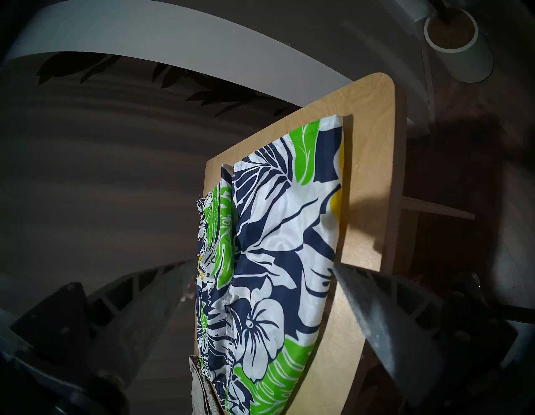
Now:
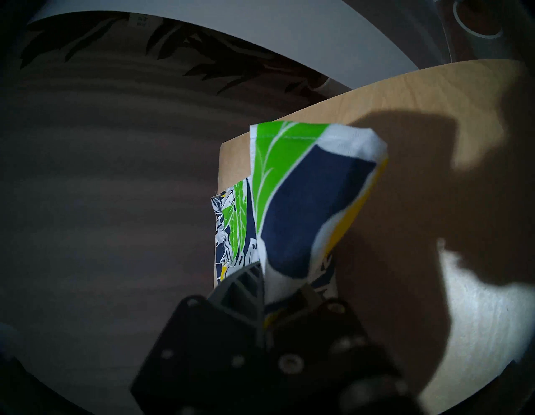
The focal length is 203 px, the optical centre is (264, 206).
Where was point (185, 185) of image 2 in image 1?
[184, 197]
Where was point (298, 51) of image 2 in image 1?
[267, 86]
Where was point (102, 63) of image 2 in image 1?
[114, 87]
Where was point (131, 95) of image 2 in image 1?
[139, 117]
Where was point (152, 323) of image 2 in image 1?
hidden
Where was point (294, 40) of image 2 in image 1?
[262, 78]
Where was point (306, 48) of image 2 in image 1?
[273, 84]
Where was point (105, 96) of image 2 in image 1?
[116, 117]
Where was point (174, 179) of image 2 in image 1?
[174, 191]
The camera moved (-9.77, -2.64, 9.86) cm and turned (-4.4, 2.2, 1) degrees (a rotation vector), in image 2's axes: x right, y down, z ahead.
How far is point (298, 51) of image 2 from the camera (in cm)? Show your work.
Match in image 1: (267, 86)
Lens distortion: too large to triangulate
Depth by eye ≈ 43.2 cm
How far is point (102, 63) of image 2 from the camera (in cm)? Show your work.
Match in image 1: (114, 87)
Lens distortion: too large to triangulate
Depth by eye ≈ 71.5 cm
